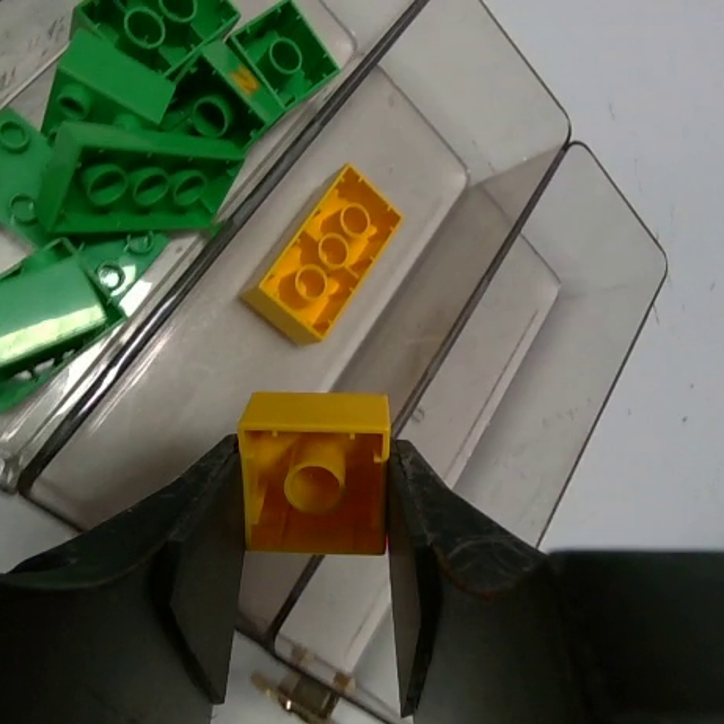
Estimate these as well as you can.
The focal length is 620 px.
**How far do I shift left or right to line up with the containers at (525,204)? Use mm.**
right: 75 mm

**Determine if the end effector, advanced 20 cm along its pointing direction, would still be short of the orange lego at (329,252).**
nope

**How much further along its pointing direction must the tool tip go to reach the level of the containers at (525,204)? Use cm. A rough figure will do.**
about 12 cm

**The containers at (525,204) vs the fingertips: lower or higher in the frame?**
higher

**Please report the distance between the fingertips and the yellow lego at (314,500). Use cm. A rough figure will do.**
about 2 cm

